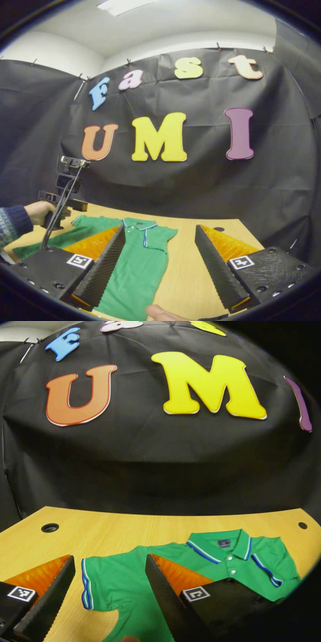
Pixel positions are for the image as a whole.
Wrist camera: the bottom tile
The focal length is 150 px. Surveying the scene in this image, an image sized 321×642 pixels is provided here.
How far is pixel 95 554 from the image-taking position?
0.819 feet

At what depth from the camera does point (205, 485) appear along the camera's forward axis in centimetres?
46.8

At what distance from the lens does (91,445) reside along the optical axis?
0.417 meters

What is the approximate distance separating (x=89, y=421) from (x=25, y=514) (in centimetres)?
62.3

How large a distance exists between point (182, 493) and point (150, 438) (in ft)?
0.750

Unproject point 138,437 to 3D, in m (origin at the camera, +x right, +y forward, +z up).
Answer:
(-0.064, 0.423, 0.155)

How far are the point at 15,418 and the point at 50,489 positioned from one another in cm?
44.6

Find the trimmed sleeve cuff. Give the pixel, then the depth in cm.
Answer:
(86,584), 15.6 cm

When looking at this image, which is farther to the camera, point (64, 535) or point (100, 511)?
point (100, 511)

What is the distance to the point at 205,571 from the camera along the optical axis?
0.216 meters

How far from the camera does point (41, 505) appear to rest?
0.479 m

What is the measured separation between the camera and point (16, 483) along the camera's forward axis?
412 millimetres

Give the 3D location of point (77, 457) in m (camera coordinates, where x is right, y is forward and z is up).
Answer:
(-0.287, 0.433, 0.101)

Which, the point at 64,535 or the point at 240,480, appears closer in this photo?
the point at 64,535

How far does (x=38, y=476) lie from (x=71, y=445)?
0.247 metres

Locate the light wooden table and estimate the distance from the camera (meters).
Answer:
[20, 544], 0.201 meters

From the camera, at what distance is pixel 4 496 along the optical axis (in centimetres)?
36.8

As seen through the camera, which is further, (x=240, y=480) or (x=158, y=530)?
(x=240, y=480)

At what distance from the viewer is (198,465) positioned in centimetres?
44.3
